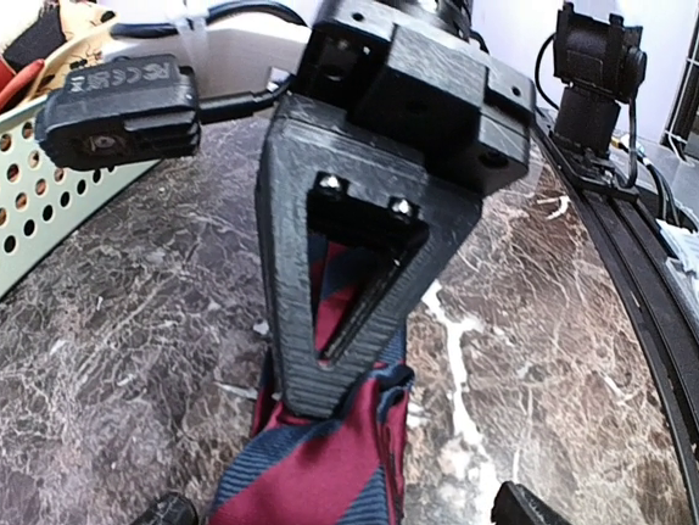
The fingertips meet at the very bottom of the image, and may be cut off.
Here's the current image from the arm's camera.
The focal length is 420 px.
From the viewpoint of this photo, the navy-and-red fabric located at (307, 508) is 79 millimeters away.
Aligning the fingers with the navy-and-red fabric, as seen in the wrist camera, takes a vertical move of 14 millimeters up.
